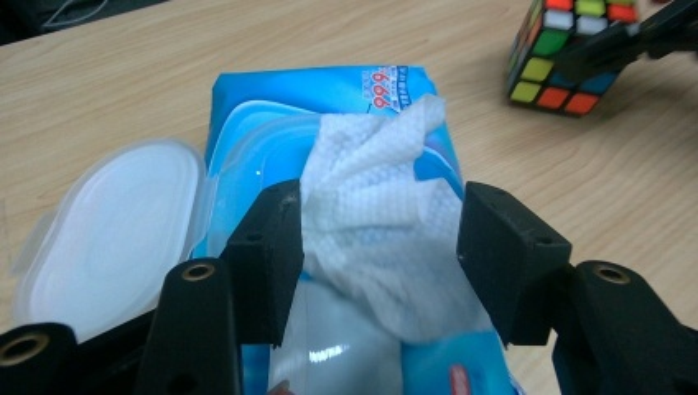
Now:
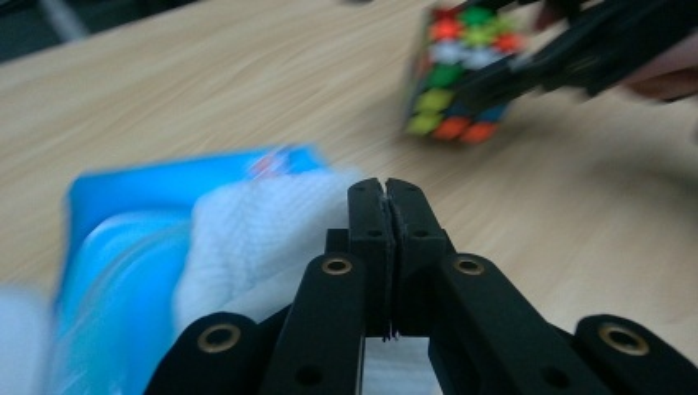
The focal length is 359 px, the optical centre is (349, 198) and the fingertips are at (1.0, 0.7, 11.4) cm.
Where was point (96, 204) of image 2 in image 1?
[237, 92]
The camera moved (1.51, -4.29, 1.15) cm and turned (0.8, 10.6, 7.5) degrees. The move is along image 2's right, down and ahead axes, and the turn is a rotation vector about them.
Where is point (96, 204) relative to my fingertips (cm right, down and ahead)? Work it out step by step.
In image 1: (237, 92)
Lens distortion: small
With the camera's turn undone = (237, 92) rotated by (-0.8, -10.6, -7.5) degrees = (145, 110)
Shift in y = 110 - 204 = -94 px
Pixels from centre = 110 - 198 = -88 px
Depth = (focal length · move down - pixels from centre · move ahead) / shift = (359 · (-4.29) - (-88) · 1.15) / (-94) = (-1540.11 - (-101.2)) / (-94) = -1438.91 / (-94) = 15.3 cm
Right of the camera = (x - centre x) · depth / focal length = (96 - 349) · 15.3 / 359 = -10.8 cm
Down from the camera = (y - centre y) · depth / focal length = (204 - 198) · 15.3 / 359 = 0.3 cm
From the fingertips = (right, down, depth) - fingertips = (-10.8, 0.3, 15.3) - (1.0, 0.7, 11.4) = (-11.8, -0.4, 3.9) cm
Would closing now pinch that exact spot? no
